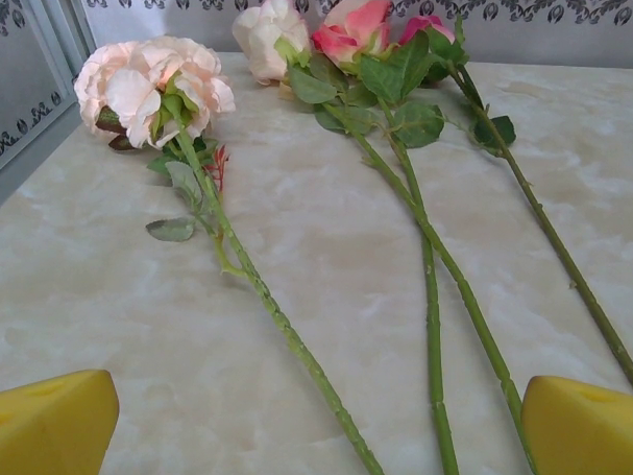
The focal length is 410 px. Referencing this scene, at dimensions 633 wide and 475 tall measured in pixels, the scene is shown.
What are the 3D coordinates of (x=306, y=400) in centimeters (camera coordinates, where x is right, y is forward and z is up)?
(-0.4, 16.5, -6.6)

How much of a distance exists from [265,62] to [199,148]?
0.124m

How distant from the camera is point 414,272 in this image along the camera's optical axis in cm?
21.3

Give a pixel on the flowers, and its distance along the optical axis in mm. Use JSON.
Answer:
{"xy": [348, 27], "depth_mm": 349}

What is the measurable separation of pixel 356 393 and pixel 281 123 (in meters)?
0.223

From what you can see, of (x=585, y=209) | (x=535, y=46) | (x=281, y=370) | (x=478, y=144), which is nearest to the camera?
(x=281, y=370)

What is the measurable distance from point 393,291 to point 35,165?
32.7 centimetres

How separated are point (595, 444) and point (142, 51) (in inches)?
11.00

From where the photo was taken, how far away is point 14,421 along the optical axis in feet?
0.221

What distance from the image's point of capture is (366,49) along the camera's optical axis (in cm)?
34.7

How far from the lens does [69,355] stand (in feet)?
0.589

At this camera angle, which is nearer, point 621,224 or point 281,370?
point 281,370

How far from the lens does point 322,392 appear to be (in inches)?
6.58

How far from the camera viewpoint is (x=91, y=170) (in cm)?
28.0

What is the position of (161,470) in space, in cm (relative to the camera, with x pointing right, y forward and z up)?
(-5.6, 14.6, -8.4)

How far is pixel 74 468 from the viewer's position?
0.079 m

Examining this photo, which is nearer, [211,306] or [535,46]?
[211,306]

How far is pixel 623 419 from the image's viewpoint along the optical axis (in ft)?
0.227
